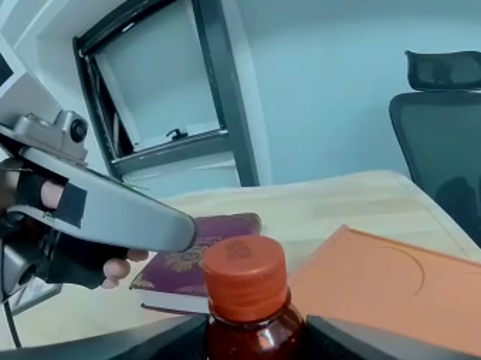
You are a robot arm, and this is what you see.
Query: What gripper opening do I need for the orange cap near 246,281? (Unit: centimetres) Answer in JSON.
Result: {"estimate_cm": 3.3}
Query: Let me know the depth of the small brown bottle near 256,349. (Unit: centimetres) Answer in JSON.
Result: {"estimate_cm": 8.6}
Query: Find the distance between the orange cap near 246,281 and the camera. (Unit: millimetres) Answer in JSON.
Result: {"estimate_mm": 80}
